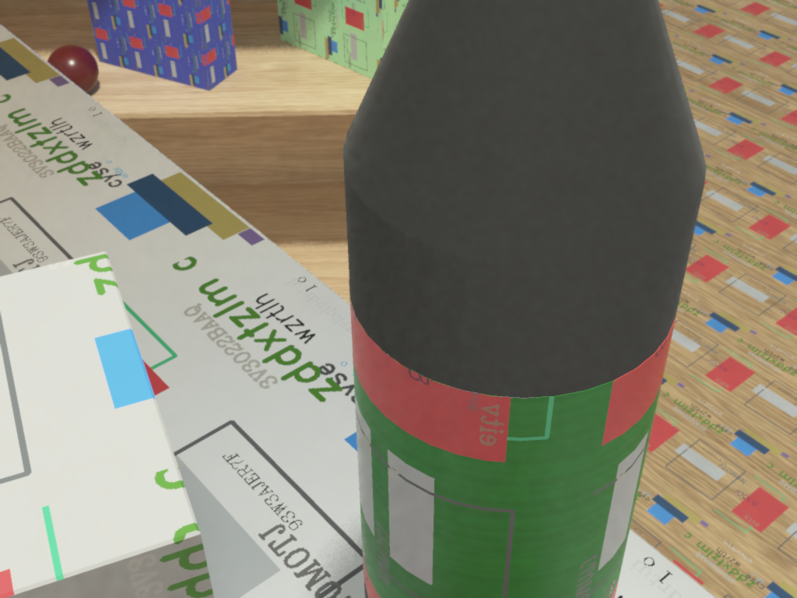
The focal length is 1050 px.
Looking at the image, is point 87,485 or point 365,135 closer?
point 365,135

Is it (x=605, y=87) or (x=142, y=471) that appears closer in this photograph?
(x=605, y=87)

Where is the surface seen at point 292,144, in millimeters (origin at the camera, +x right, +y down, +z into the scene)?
(-154, -223, 1518)

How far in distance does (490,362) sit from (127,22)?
1.09 m

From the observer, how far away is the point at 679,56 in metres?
2.47

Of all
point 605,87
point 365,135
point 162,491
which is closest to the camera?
point 605,87

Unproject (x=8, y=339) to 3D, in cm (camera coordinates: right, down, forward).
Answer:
(-12.4, 1.3, 33.3)

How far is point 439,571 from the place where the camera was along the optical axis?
262mm

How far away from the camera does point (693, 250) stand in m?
1.90

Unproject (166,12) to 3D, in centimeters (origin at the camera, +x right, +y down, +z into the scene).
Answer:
(-25.7, -31.6, 116.1)

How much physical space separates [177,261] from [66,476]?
215 mm

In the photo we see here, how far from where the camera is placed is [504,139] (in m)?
0.19

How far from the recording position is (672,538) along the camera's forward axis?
4.667 feet

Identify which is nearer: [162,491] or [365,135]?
[365,135]

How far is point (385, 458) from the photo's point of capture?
0.822ft

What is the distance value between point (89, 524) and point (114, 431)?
0.108 ft

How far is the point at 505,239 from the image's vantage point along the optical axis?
7.59 inches

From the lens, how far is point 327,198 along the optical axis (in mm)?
1531

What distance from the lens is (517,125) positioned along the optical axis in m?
0.19

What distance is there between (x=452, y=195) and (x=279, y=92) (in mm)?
1038

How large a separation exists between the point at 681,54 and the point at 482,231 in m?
2.44

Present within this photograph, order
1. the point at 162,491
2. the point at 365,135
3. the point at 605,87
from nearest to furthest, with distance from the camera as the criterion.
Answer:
the point at 605,87, the point at 365,135, the point at 162,491

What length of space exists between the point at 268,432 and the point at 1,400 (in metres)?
0.12
